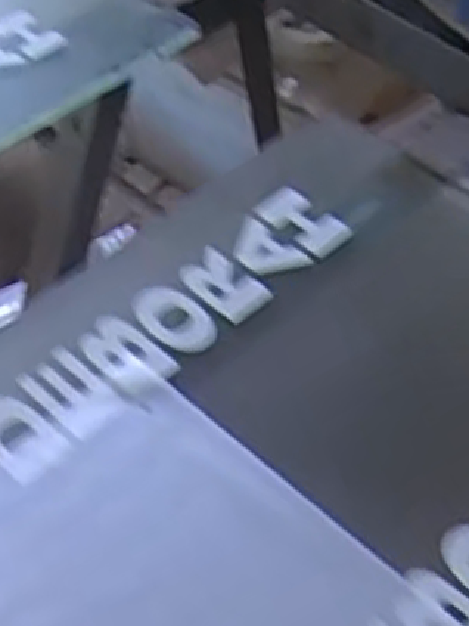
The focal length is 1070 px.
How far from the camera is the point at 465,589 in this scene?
1.956 feet

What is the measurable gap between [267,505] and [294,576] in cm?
4.5

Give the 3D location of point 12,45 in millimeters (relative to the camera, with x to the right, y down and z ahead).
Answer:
(-185, -223, 879)

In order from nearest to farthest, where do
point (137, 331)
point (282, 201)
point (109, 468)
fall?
point (109, 468)
point (137, 331)
point (282, 201)

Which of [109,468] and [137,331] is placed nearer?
[109,468]

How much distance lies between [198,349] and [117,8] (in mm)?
382

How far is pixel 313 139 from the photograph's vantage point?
854 millimetres

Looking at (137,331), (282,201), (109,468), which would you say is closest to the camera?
(109,468)

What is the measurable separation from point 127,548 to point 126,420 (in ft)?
0.271

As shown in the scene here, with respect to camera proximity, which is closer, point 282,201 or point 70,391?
point 70,391

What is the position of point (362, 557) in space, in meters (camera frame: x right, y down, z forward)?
(0.070, 0.135, 0.605)

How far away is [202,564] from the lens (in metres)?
0.595

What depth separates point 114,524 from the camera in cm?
60.5

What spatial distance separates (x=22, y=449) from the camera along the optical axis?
2.060ft

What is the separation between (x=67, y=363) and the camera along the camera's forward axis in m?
0.670

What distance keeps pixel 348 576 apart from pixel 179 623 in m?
0.097

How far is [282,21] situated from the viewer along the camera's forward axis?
5.088ft

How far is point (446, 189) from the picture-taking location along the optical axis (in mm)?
815

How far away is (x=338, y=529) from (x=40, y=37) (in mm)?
497

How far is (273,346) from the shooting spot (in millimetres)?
696

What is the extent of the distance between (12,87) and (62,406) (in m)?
0.324

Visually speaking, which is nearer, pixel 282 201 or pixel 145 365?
pixel 145 365

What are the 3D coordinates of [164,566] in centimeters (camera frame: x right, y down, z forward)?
(-3.9, 13.8, 59.2)
